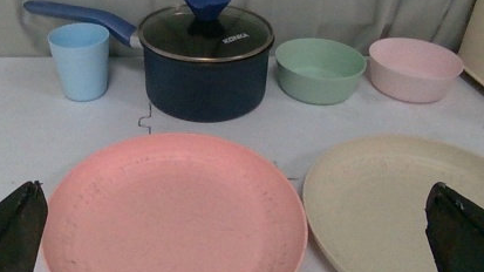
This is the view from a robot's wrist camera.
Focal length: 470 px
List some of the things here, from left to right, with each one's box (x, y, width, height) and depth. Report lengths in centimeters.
1. blue cup: [48, 22, 61, 80]; 56.0 cm
2. green bowl: [275, 39, 92, 65]; 67.7 cm
3. pink bowl: [369, 38, 94, 65]; 67.4 cm

